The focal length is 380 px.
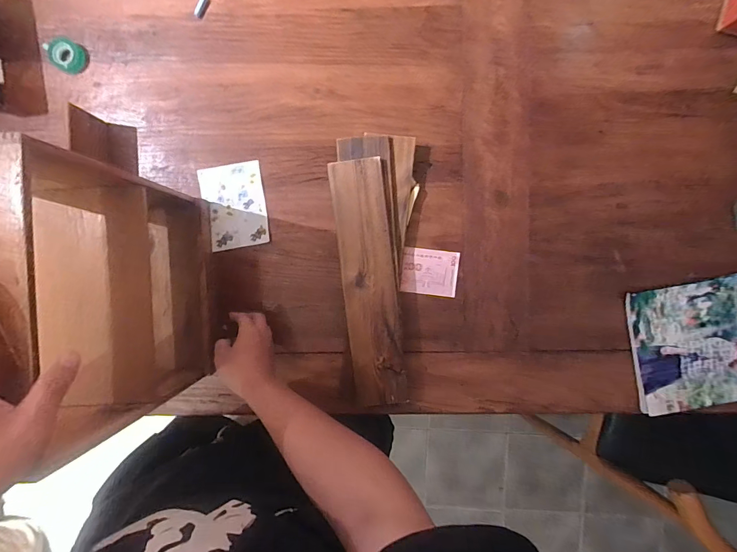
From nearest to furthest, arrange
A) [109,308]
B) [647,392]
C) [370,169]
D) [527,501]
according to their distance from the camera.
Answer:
[109,308], [370,169], [647,392], [527,501]

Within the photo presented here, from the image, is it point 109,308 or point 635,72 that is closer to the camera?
point 109,308

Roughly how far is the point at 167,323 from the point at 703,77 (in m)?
0.99

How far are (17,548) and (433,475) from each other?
1578 millimetres

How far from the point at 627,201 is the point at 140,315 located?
0.76 metres

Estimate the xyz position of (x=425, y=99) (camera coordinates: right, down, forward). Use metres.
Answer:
(0.098, -0.299, 0.639)

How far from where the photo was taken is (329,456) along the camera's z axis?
0.43m

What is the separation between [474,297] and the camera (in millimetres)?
647

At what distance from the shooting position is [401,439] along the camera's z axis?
144.8cm

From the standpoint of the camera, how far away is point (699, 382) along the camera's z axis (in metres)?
0.66

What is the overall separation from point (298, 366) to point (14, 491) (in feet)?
5.52

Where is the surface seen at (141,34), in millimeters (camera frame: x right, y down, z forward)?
(-386, -411, 641)

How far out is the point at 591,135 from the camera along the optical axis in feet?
2.08

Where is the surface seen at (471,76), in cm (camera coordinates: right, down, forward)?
(17.4, -33.7, 63.6)

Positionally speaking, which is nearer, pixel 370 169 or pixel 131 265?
pixel 131 265

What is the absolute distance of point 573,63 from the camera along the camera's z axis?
633 millimetres

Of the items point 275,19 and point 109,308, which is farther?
point 275,19

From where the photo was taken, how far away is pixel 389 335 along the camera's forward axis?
610 mm

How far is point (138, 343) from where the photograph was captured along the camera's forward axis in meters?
0.48

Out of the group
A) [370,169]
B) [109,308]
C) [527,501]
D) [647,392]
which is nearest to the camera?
[109,308]

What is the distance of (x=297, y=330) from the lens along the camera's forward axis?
0.67 metres

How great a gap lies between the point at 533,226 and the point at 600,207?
0.368 feet

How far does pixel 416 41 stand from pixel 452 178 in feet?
0.79
